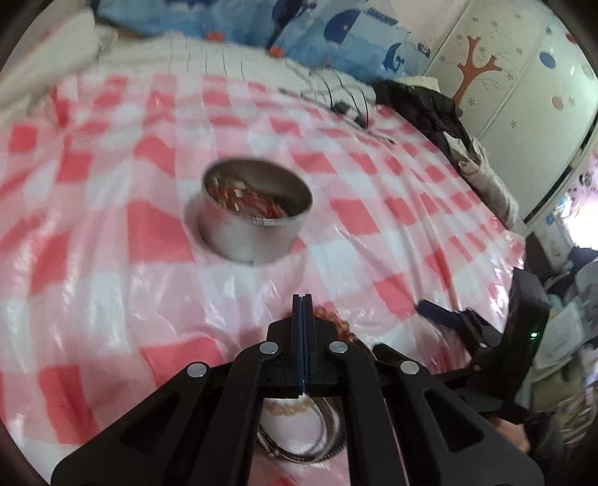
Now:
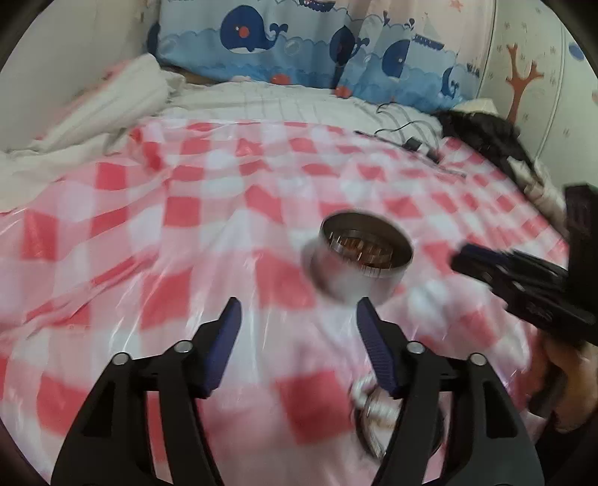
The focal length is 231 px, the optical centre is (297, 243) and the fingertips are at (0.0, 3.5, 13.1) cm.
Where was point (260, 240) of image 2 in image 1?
[142, 190]
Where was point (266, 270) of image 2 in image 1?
[141, 222]
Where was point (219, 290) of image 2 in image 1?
[92, 247]
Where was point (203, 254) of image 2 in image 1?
[85, 210]
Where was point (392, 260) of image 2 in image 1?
[289, 212]
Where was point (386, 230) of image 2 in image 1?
[284, 180]
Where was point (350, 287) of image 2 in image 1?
[234, 240]
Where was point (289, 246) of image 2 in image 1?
[174, 197]
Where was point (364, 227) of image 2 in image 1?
[259, 175]
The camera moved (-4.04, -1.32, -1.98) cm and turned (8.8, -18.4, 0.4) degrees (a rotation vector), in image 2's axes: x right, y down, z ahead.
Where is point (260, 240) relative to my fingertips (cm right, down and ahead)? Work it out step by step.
Same point in image 1: (142, 190)
Lens distortion: too large to triangulate
Depth by eye ~ 21.3 cm
Right of the camera = (x - centre x) * depth / focal length = (260 - 297) * 21.3 / 231 = -3.4 cm
Down from the camera = (y - centre y) * depth / focal length = (240 - 243) * 21.3 / 231 = -0.3 cm
Offset = (right, down, depth) - fingertips = (-3.4, -0.3, 21.3) - (0.0, 3.5, 13.1) = (-3.4, -3.8, 8.2) cm
Would the fingertips close on that exact spot? no
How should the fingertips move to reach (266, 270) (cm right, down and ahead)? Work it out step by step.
Same point in image 1: (141, 222)
Lens distortion: too large to triangulate
Depth by eye ~ 19.5 cm
Right of the camera = (x - centre x) * depth / focal length = (266 - 297) * 19.5 / 231 = -2.6 cm
Down from the camera = (y - centre y) * depth / focal length = (270 - 243) * 19.5 / 231 = 2.3 cm
Offset = (right, down, depth) - fingertips = (-2.6, 2.3, 19.5) - (0.0, 3.5, 13.1) = (-2.6, -1.2, 6.4) cm
Would the fingertips close on that exact spot? no
